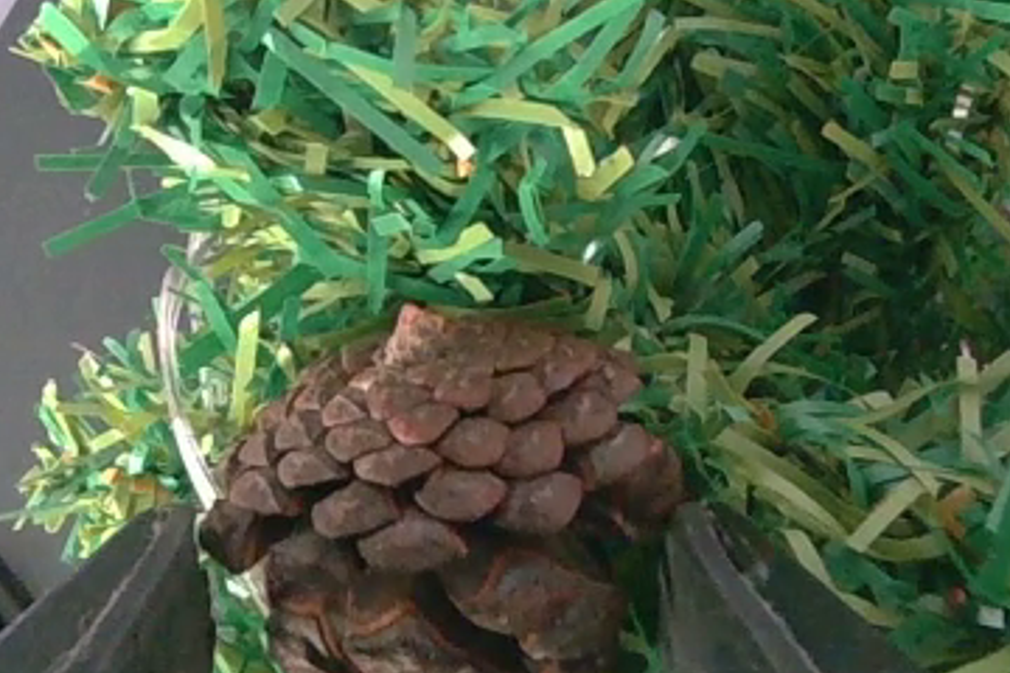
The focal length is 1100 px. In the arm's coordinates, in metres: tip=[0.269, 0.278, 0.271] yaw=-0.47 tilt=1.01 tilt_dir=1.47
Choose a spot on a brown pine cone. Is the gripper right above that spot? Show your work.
Brown pine cone: at (444, 517)
Going straight down, the gripper lands at: (435, 562)
Error right in the image ≈ 0.004 m
Error up in the image ≈ 0.002 m
Image right, in the arm's axes = (cos(yaw), sin(yaw)) = (cos(-0.47), sin(-0.47)) = (0.892, -0.453)
Image up, in the arm's axes = (-sin(yaw), cos(yaw)) = (0.453, 0.892)
Move = error right × image right + error up × image up = 0.004 × (0.892, -0.453) + 0.002 × (0.453, 0.892) = (0.004, 0.000) m
Goal = tip + move = (0.269, 0.278) + (0.004, 0.000) = (0.273, 0.278) m
Length of the move = √(0.004² + 0.000²) = 0.004 m
Lined up (within 0.02 m)? 0.004 < 0.02, so yes
